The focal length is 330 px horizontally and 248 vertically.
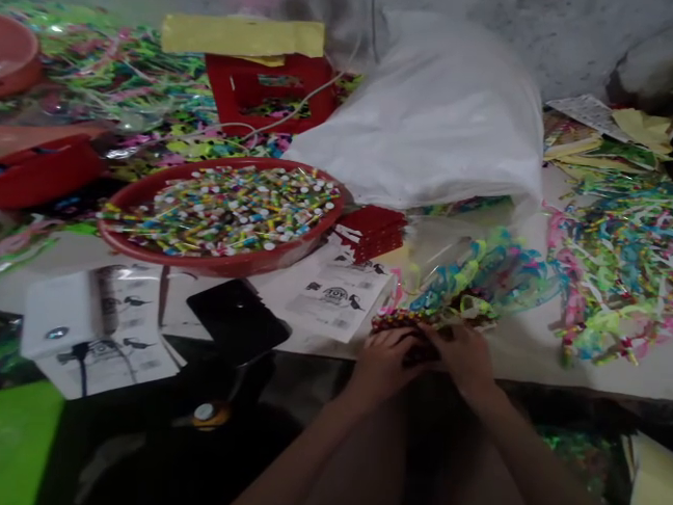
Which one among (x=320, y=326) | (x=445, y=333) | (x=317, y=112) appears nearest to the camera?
(x=445, y=333)

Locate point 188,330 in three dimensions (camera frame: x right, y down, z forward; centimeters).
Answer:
(-19.6, 14.1, 55.1)

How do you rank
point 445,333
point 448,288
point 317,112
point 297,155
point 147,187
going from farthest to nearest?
point 317,112, point 297,155, point 147,187, point 445,333, point 448,288

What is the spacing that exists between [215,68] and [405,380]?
88.9cm

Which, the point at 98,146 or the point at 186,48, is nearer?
the point at 186,48

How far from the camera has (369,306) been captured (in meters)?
0.516

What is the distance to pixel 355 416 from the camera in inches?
15.48

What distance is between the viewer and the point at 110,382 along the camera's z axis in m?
0.588

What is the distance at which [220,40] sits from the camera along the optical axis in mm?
672

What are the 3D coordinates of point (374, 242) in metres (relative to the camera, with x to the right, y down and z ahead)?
(0.067, -0.023, 0.562)

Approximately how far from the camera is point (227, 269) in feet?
1.903

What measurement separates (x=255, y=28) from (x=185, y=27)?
5.07 inches

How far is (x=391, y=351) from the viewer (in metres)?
0.438

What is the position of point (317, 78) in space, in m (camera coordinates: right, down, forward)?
(-0.046, -0.552, 0.764)

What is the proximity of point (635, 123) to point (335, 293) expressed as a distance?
1.157 metres

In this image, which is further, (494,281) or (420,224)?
(420,224)

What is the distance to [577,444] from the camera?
663 mm

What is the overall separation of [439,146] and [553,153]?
0.524 meters

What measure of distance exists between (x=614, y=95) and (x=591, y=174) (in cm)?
47.7

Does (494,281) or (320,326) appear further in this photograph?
(320,326)

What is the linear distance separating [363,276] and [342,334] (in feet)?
0.387

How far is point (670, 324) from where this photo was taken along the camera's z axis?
18.73 inches

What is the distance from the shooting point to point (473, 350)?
0.400 metres
